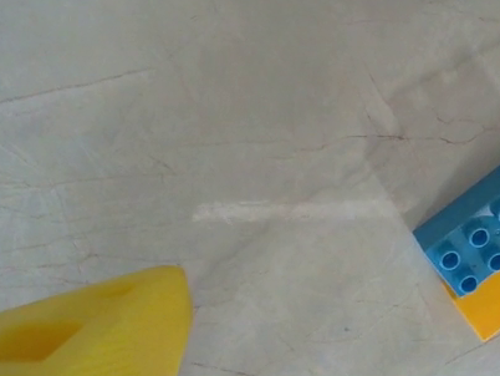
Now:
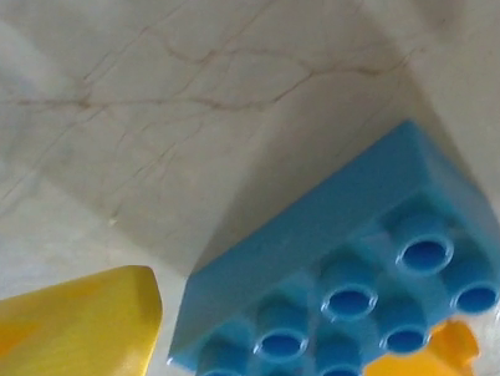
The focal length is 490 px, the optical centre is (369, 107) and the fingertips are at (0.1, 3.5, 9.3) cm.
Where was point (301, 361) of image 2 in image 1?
[485, 248]
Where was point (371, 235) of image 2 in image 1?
out of view
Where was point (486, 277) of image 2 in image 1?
out of view
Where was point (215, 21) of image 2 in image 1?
[456, 108]
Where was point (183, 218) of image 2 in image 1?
[420, 197]
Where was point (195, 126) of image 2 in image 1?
[438, 150]
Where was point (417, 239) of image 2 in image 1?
out of view
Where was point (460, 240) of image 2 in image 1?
out of view
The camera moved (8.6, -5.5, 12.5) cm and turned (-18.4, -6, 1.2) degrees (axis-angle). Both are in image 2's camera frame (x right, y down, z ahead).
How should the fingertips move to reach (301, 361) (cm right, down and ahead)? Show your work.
Same point in image 1: (485, 248)
Lens distortion: small
With the camera's turn undone = (485, 248) rotated by (18.4, 6, -1.2) degrees = (537, 86)
Shift in y = 86 - 361 = -275 px
Pixels from centre = 86 - 107 = -21 px
Depth = (focal length * move down - pixels from centre * move ahead) / shift = (490 * (-5.5) - (-21) * 12.5) / (-275) = (-2695 - (-262.5)) / (-275) = -2432.5 / (-275) = 8.8 cm
Right of the camera = (x - centre x) * depth / focal length = (301 - 369) * 8.8 / 490 = -1.2 cm
Down from the camera = (y - centre y) * depth / focal length = (361 - 107) * 8.8 / 490 = 4.6 cm
Offset = (right, down, depth) - fingertips = (-1.2, 4.6, 8.8) - (0.1, 3.5, 9.3) = (-1.3, 1.1, -0.5) cm
Between the fingers? yes
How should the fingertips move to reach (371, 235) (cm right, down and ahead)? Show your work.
Same point in image 1: out of view, so can't triangulate
Estimated depth ≈ 8.2 cm
Right of the camera = (x - centre x) * depth / focal length = (371 - 369) * 8.2 / 490 = 0.0 cm
Down from the camera = (y - centre y) * depth / focal length = (235 - 107) * 8.2 / 490 = 2.1 cm
Offset = (right, down, depth) - fingertips = (0.0, 2.1, 8.2) - (0.1, 3.5, 9.3) = (-0.1, -1.4, -1.1) cm
Between the fingers? maybe
